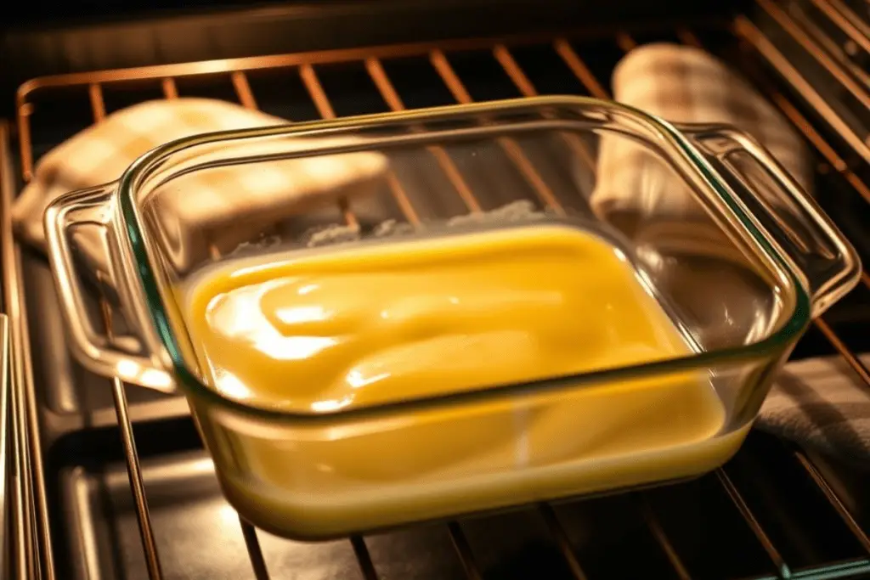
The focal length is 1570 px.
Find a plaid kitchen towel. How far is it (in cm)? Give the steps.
Position in the image: (197, 189)
Endpoints: (25, 187), (383, 174)
Apparent size = sqrt((383 - 25)^2 + (187 - 174)^2) = 358 px
Actual size ≈ 14.2 cm
Distance = focal length * actual size / apparent size = 1570 * 14.2 / 358 = 62.3 cm
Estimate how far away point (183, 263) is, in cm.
59.2
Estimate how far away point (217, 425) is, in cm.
47.9
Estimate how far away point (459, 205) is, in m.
0.644
